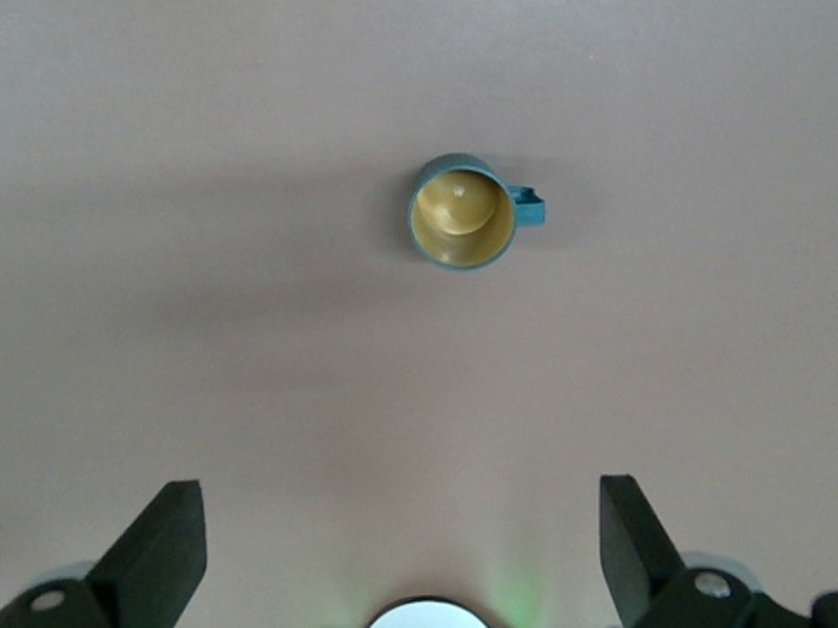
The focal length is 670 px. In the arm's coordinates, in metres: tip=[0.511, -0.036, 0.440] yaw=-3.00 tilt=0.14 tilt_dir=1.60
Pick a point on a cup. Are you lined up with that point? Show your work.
Cup: at (462, 214)
Where the gripper would land: (436, 191)
Gap right in the image ≈ 0.022 m
Gap up in the image ≈ -0.019 m
Image right, in the arm's axes = (cos(yaw), sin(yaw)) = (cos(-3.00), sin(-3.00)) = (-0.990, -0.141)
Image up, in the arm's axes = (-sin(yaw), cos(yaw)) = (0.141, -0.990)
Move = gap right * image right + gap up * image up = 0.022 * (-0.990, -0.141) + (-0.019) * (0.141, -0.990) = (-0.024, 0.016) m
Goal = tip + move = (0.511, -0.036) + (-0.024, 0.016) = (0.487, -0.020) m
Length of the move = sqrt((-0.024)^2 + 0.016^2) = 0.029 m
Lined up (within 0.02 m)? 0.029 >= 0.02, so no
